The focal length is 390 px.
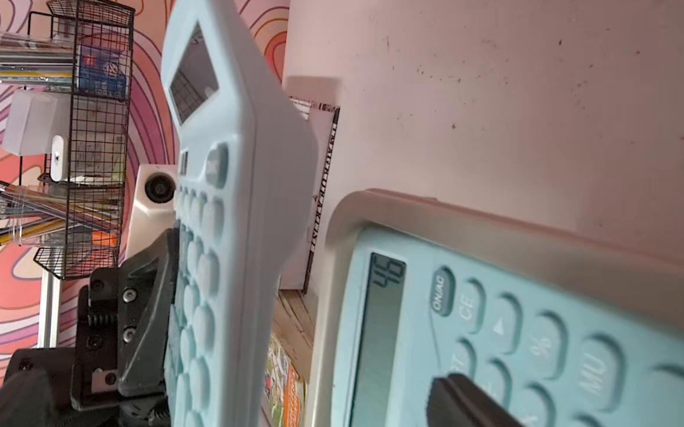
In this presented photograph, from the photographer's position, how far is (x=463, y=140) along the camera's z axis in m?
0.344

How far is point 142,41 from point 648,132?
0.655 m

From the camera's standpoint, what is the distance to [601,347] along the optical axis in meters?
0.130

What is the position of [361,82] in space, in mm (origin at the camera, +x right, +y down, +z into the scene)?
(19, -145, 473)

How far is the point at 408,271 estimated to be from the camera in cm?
19.7

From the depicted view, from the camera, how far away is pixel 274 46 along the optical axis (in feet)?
2.346

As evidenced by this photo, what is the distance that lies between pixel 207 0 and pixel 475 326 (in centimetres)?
13.9

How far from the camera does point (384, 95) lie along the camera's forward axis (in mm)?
436

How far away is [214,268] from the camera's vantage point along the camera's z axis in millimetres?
109

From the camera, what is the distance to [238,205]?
10.0cm

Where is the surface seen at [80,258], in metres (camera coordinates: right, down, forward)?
(-0.382, 0.065, 0.513)

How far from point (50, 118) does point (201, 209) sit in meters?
0.421

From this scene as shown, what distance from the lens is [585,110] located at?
0.269 metres

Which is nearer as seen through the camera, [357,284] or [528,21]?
[357,284]

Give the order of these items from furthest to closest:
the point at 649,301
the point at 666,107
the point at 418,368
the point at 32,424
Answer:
the point at 666,107 > the point at 418,368 > the point at 649,301 > the point at 32,424

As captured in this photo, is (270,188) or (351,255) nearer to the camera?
(270,188)

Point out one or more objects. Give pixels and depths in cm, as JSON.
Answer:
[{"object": "calculator", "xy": [232, 187], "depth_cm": 10.0}]

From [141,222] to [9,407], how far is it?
206mm
